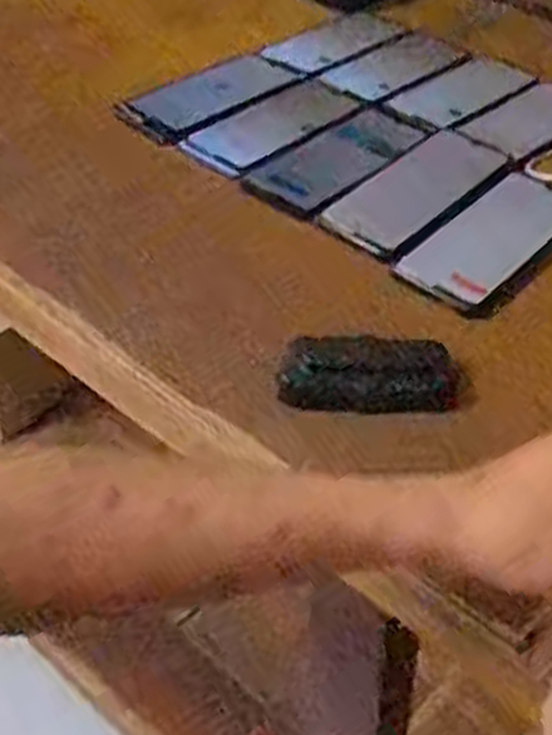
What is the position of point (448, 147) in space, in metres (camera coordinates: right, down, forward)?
(0.146, -0.187, 0.783)

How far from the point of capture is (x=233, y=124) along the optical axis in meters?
0.822

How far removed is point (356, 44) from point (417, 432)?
49.9 centimetres

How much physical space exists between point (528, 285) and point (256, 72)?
38.6cm

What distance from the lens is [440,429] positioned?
605 mm

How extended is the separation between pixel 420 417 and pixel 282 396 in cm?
8.8

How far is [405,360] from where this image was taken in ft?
1.959

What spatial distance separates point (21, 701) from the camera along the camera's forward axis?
1.270 m

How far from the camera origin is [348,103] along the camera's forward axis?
0.848 meters

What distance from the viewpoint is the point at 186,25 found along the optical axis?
1.294m

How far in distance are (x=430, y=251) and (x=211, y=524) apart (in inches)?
13.30

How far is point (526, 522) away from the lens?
1.314ft

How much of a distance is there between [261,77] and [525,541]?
0.629m

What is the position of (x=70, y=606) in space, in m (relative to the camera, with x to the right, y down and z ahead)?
(-0.085, 0.100, 0.433)

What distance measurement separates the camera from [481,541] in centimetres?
40.4

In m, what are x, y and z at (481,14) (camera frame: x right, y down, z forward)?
(0.240, -0.414, 1.070)

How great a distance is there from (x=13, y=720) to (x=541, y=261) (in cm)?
92.6

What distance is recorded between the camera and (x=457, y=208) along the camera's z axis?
0.729 m
